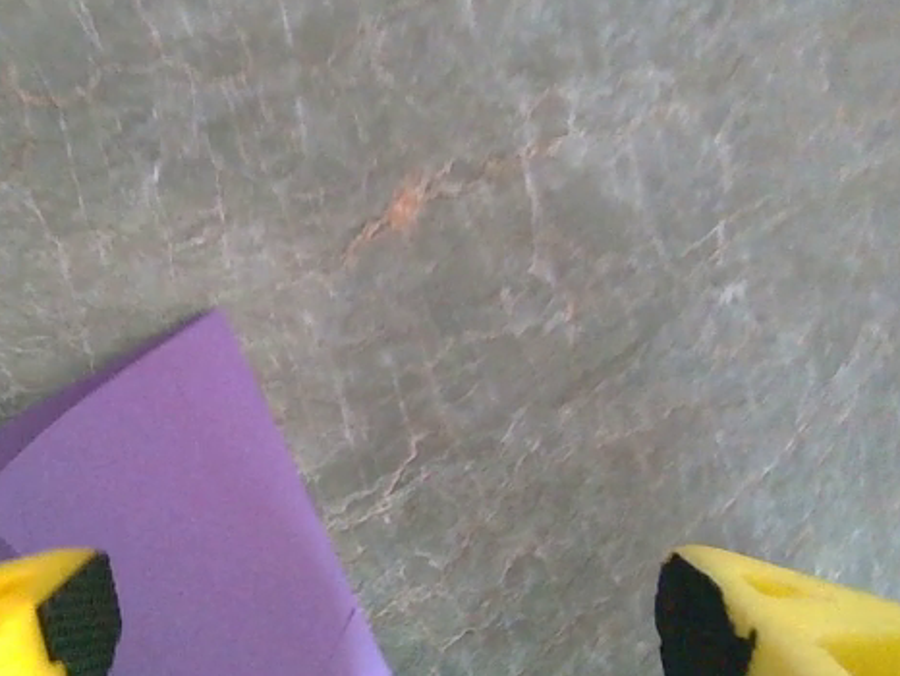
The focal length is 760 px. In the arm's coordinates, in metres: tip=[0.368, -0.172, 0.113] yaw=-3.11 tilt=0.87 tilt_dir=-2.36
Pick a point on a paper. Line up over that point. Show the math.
Paper: at (155, 464)
Where the gripper would land: (88, 496)
Error right in the image ≈ 0.015 m
Error up in the image ≈ 0.007 m
Image right, in the arm's axes = (cos(yaw), sin(yaw)) = (cos(-3.11), sin(-3.11)) = (-1.000, -0.032)
Image up, in the arm's axes = (-sin(yaw), cos(yaw)) = (0.032, -1.000)
Move = error right × image right + error up × image up = 0.015 × (-1.000, -0.032) + 0.007 × (0.032, -1.000) = (-0.015, -0.007) m
Target = tip + move = (0.368, -0.172) + (-0.015, -0.007) = (0.353, -0.179) m
Distance to move = √((-0.015)² + (-0.007)²) = 0.017 m
Lined up before the move (within 0.02 m)? 0.017 < 0.02, so yes
